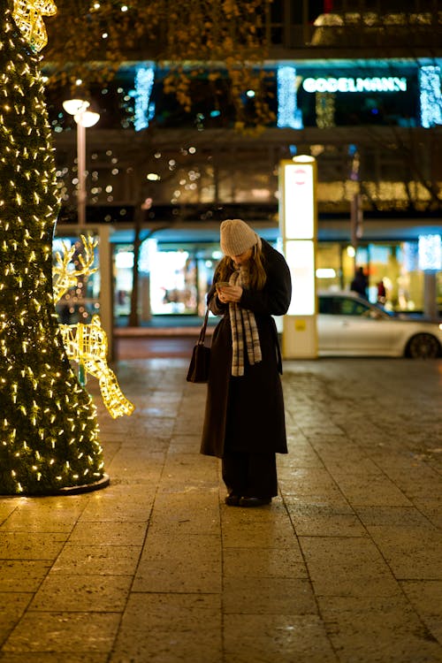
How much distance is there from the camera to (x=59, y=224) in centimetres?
1911

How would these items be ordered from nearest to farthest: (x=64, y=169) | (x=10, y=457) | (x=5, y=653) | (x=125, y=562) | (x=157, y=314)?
(x=5, y=653), (x=125, y=562), (x=10, y=457), (x=64, y=169), (x=157, y=314)

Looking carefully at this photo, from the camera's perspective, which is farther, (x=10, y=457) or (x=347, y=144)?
(x=347, y=144)

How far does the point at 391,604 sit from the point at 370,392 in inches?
373

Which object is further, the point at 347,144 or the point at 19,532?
the point at 347,144

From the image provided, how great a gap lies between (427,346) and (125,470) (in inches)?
536

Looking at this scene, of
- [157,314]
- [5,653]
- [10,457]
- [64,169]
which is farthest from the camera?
[157,314]

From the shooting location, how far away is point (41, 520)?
6324 millimetres

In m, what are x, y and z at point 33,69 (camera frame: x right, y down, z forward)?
(-1.30, -1.81, 7.11)

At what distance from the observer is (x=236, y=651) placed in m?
4.13

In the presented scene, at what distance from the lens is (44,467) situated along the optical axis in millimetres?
6988

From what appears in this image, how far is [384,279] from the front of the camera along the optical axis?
4372 centimetres

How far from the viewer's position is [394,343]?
2084 cm

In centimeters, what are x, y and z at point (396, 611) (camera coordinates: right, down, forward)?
(80, 127, 469)

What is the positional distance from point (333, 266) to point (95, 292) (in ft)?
84.0

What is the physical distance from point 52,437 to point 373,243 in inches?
1487

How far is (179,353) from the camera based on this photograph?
2398 centimetres

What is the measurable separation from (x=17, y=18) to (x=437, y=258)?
37.4m

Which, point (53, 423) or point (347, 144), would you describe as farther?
point (347, 144)

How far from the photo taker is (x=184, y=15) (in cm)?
1778

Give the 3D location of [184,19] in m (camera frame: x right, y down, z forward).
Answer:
(-0.64, -5.45, 17.98)

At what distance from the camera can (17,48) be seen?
7027mm

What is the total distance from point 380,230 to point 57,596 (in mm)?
38763
